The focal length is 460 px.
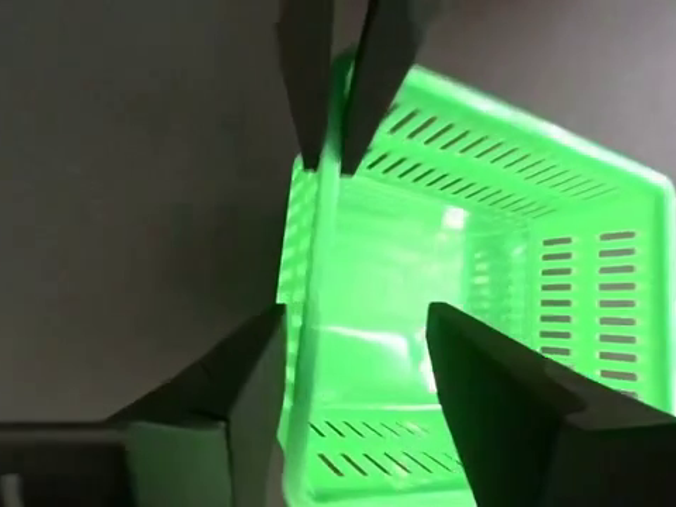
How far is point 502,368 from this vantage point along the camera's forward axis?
0.247 ft

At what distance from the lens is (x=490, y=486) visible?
80 millimetres

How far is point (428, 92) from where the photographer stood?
0.121m

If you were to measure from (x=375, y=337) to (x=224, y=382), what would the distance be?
107 mm

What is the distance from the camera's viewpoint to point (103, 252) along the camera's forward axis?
0.532 feet

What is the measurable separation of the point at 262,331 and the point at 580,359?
0.136 meters

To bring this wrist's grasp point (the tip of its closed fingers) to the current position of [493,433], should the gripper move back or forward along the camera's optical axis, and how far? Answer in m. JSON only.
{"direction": "back", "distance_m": 0.031}

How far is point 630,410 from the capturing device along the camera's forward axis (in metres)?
0.063

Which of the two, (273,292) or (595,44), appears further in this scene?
(595,44)

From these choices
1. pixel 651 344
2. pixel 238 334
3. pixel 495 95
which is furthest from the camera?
pixel 495 95

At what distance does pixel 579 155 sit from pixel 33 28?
19.1 centimetres

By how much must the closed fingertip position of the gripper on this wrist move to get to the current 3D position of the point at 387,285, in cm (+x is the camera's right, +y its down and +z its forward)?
(1.1, -0.7, 6.3)

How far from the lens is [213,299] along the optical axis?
17.2 cm

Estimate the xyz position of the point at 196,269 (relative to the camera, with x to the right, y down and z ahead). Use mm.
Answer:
(-53, 6, 171)

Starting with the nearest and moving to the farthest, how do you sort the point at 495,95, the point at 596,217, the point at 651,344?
the point at 651,344, the point at 596,217, the point at 495,95

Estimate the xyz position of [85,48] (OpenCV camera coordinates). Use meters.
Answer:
(-0.093, -0.075, 0.165)

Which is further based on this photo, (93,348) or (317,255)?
(93,348)

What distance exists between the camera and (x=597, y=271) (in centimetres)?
17.0

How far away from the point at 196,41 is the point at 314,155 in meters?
0.105

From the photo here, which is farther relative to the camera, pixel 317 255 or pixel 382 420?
pixel 382 420

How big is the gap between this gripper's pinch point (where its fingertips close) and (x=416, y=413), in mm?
76

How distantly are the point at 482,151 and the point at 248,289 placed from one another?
97 millimetres

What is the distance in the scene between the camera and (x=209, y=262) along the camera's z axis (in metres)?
0.173

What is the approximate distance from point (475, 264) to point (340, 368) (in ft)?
0.231

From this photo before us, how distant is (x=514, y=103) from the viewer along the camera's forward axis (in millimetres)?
218

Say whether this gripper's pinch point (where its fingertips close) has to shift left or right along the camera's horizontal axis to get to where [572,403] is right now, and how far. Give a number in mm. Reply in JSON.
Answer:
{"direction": "right", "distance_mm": 25}

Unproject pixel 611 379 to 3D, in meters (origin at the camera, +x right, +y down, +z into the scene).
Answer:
(0.095, 0.044, 0.160)
